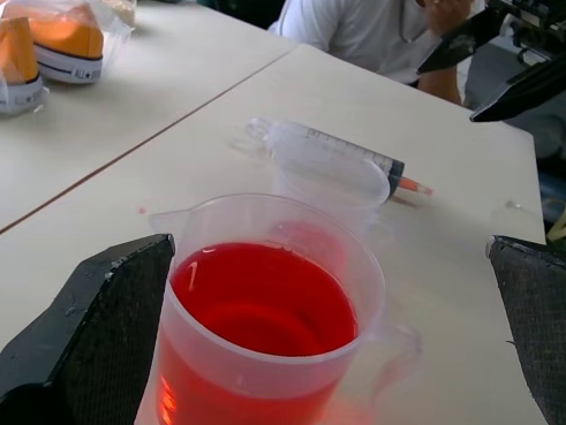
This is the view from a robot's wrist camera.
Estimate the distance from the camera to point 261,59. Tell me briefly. 64 centimetres, roughly.
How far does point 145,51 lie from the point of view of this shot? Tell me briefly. Somewhere near 56 centimetres.
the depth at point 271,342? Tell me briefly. About 23 centimetres.
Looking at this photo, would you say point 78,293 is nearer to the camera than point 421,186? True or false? True
